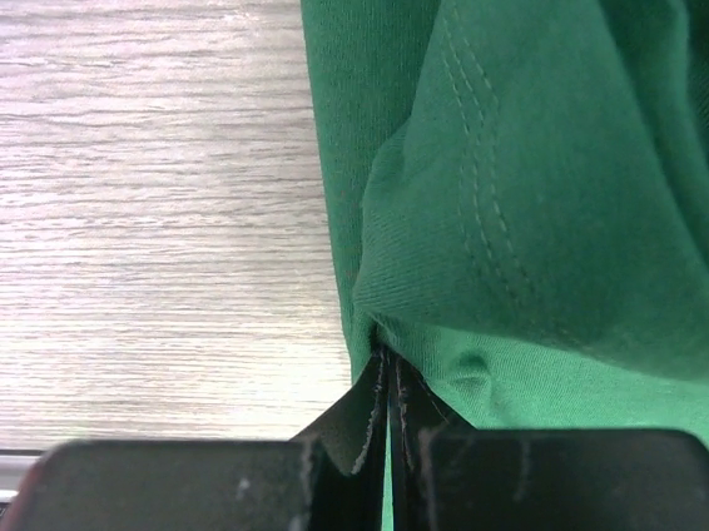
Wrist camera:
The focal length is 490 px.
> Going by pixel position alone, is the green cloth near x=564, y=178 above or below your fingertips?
above
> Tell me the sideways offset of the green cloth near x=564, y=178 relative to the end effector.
33 mm to the right
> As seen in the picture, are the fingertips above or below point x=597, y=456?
above
